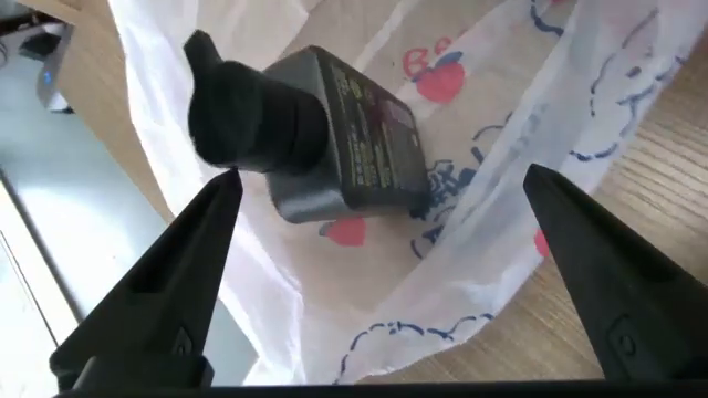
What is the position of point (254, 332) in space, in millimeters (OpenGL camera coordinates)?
(-45, -63, -170)

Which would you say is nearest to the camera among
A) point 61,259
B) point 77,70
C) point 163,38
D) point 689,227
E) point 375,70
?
point 163,38

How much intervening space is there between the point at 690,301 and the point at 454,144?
14.6 cm

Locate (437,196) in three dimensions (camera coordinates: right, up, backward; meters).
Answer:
(0.048, 0.001, -0.205)

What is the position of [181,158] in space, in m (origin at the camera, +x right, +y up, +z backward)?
(-0.067, 0.015, -0.142)

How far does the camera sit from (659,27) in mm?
125

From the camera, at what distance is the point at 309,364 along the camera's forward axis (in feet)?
0.542

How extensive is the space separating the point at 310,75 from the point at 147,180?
0.261 meters

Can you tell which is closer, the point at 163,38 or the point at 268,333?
the point at 163,38

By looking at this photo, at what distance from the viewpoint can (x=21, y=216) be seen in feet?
5.844

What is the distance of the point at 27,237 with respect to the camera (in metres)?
1.708

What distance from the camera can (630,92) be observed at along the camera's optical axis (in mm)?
124

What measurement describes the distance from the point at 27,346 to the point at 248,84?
84.59 inches

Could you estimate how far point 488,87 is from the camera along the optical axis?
0.646 ft

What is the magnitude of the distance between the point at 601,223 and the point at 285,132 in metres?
0.085

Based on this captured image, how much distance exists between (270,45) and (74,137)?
1.853m

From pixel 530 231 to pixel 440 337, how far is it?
59 millimetres

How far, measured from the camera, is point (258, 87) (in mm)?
97

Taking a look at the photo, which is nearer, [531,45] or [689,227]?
[689,227]

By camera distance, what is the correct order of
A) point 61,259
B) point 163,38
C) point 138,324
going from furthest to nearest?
point 61,259 > point 163,38 > point 138,324

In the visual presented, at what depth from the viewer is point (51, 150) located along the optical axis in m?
1.712

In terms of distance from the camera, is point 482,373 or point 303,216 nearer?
point 303,216

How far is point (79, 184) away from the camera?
5.250ft
